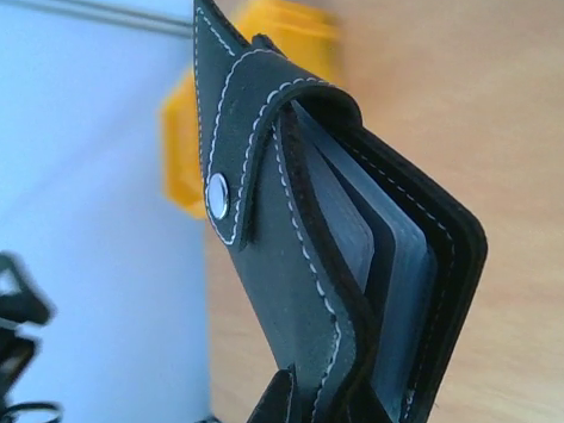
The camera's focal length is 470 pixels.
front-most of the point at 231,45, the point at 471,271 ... The point at 471,271.
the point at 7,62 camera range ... 75.4 cm.
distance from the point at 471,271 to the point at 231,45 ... 6.8 cm.
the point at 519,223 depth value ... 28.9 cm.
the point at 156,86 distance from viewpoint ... 86.4 cm.
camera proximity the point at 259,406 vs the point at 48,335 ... The point at 259,406.
